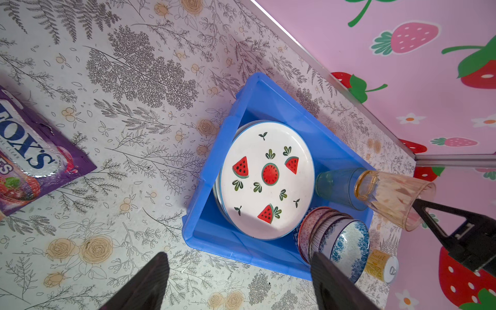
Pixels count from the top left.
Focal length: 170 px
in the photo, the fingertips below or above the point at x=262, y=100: Below
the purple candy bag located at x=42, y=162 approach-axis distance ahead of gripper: 5.2 in
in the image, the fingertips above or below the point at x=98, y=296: Above
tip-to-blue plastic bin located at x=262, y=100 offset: Right 1.6 in, then up 1.7 in, then forward 9.7 in
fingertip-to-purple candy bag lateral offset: Left 9.5 in
